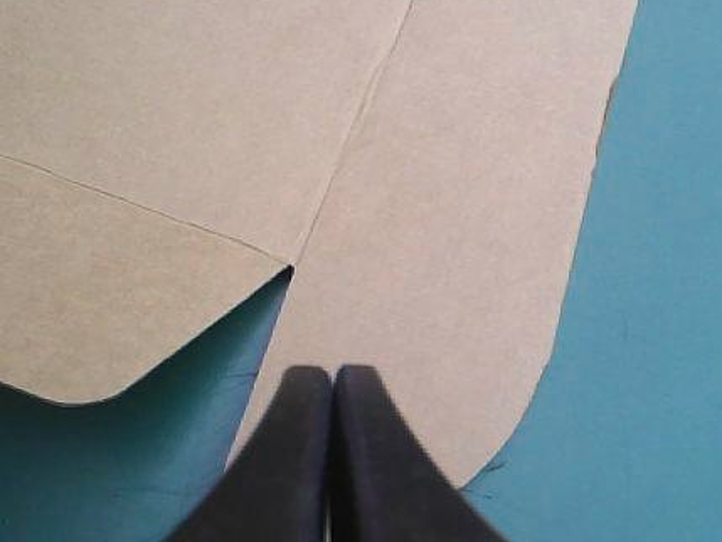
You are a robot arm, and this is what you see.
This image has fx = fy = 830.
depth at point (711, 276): 328 millimeters.
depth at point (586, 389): 304 millimeters.
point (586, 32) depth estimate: 357 millimeters.
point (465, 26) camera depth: 351 millimeters.
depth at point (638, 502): 291 millimeters.
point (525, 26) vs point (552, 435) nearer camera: Point (552, 435).
